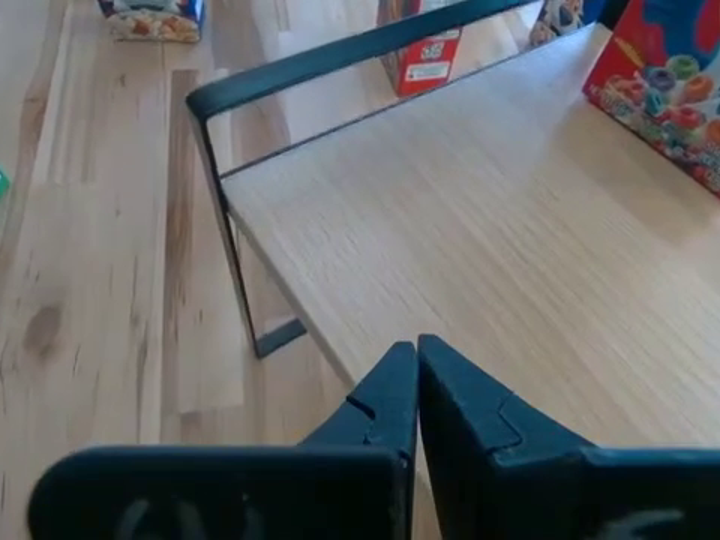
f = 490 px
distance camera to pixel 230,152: 363 millimetres
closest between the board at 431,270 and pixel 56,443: The board at 431,270
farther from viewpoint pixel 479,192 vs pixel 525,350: Pixel 479,192
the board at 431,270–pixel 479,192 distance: 38 millimetres
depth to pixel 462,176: 174 millimetres
